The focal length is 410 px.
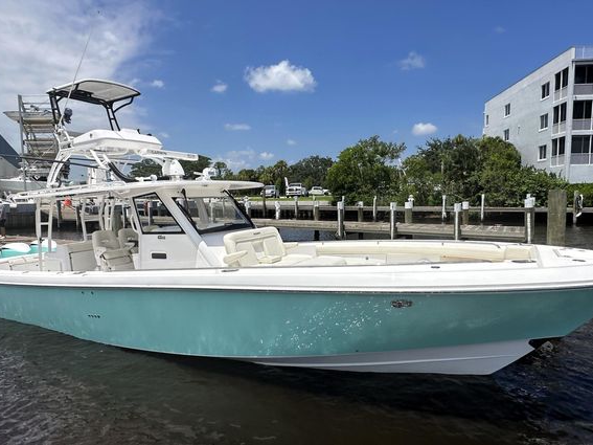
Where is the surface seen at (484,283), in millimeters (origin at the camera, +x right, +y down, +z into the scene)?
(1735, 559, 3790)

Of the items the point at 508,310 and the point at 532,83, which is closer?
the point at 508,310

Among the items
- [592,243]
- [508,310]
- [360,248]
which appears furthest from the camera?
[592,243]

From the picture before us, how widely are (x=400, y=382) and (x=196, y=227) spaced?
3.24 metres

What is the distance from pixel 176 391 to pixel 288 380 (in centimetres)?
133

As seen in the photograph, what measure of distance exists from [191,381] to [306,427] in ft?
5.47

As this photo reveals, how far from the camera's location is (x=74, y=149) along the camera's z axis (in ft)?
20.4

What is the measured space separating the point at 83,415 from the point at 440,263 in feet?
13.9

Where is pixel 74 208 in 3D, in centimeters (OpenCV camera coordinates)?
(-390, -24, 736)

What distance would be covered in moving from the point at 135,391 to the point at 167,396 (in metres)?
0.45

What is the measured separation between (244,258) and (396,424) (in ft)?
8.57

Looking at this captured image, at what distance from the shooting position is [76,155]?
6452 millimetres

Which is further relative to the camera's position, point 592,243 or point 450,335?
point 592,243

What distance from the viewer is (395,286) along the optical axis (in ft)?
12.7

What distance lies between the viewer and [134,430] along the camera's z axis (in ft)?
14.0

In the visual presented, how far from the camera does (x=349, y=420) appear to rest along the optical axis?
14.0 feet

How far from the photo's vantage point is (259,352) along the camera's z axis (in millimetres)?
4542

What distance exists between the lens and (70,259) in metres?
6.47

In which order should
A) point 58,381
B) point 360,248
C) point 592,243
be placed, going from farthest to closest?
point 592,243 → point 360,248 → point 58,381

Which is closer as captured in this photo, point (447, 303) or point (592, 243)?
point (447, 303)

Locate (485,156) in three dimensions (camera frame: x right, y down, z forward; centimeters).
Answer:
(1483, -516, 3223)

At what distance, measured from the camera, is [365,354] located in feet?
14.2

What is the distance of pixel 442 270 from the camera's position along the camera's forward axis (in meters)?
4.03
